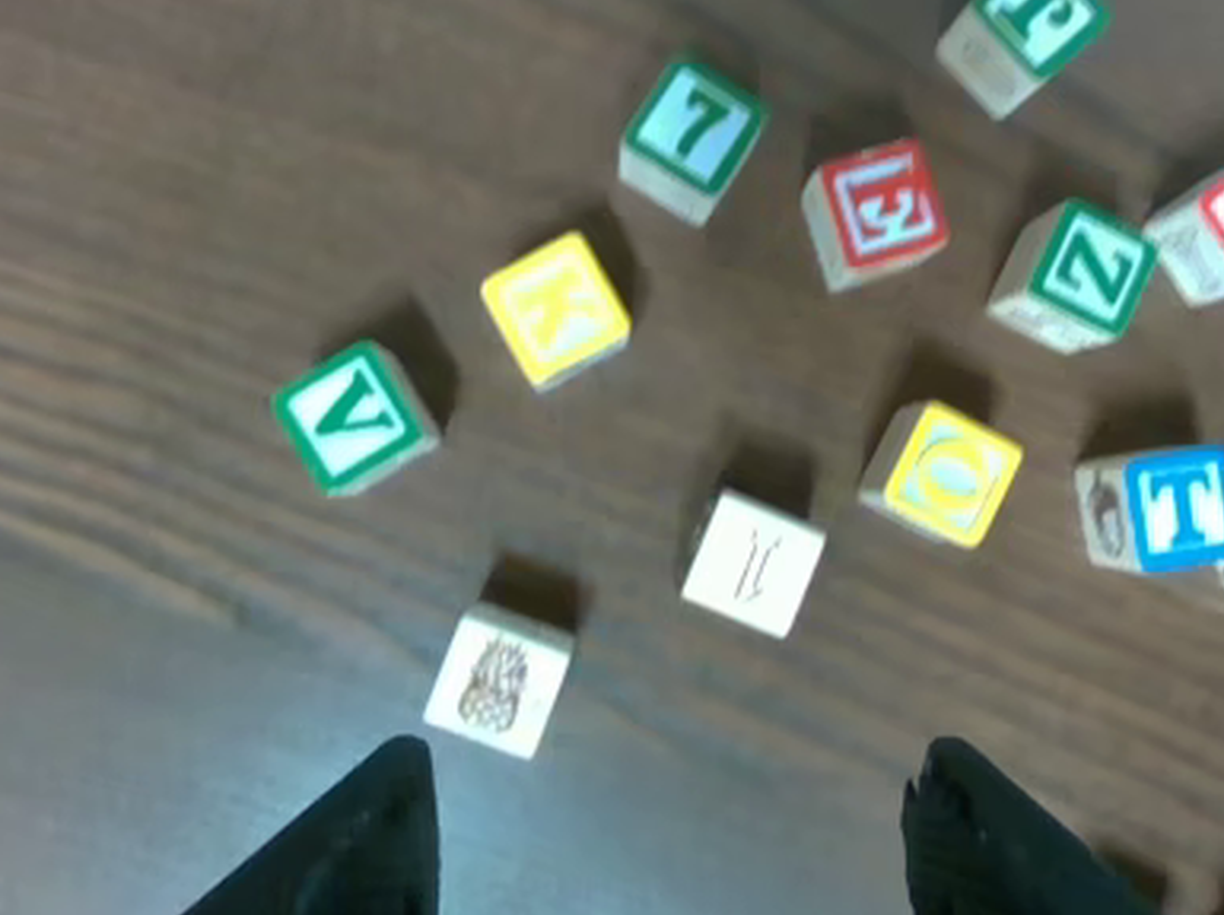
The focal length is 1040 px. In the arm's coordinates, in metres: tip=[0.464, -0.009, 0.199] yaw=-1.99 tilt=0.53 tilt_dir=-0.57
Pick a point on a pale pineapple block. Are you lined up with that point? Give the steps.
Pale pineapple block: at (507, 665)
Where the gripper would land: (600, 599)
Error right in the image ≈ -0.024 m
Error up in the image ≈ -0.014 m
Image right, in the arm's axes = (cos(yaw), sin(yaw)) = (cos(-1.99), sin(-1.99)) = (-0.407, -0.913)
Image up, in the arm's axes = (-sin(yaw), cos(yaw)) = (0.913, -0.407)
Move = error right × image right + error up × image up = -0.024 × (-0.407, -0.913) + (-0.014) × (0.913, -0.407) = (-0.003, 0.028) m
New position = tip + move = (0.464, -0.009) + (-0.003, 0.028) = (0.461, 0.019) m
Length of the move = √((-0.003)² + 0.028²) = 0.028 m
Lined up (within 0.02 m)? 0.028 ≥ 0.02, so no
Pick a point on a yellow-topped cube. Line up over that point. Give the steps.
Yellow-topped cube: at (554, 306)
Where the gripper would land: (600, 599)
Error right in the image ≈ -0.013 m
Error up in the image ≈ 0.078 m
Image right, in the arm's axes = (cos(yaw), sin(yaw)) = (cos(-1.99), sin(-1.99)) = (-0.407, -0.913)
Image up, in the arm's axes = (-sin(yaw), cos(yaw)) = (0.913, -0.407)
Move = error right × image right + error up × image up = -0.013 × (-0.407, -0.913) + 0.078 × (0.913, -0.407) = (0.077, -0.020) m
New position = tip + move = (0.464, -0.009) + (0.077, -0.020) = (0.541, -0.029) m
Length of the move = √(0.077² + (-0.020)²) = 0.080 m
Lined up before moving (within 0.02 m)? 0.080 ≥ 0.02, so no
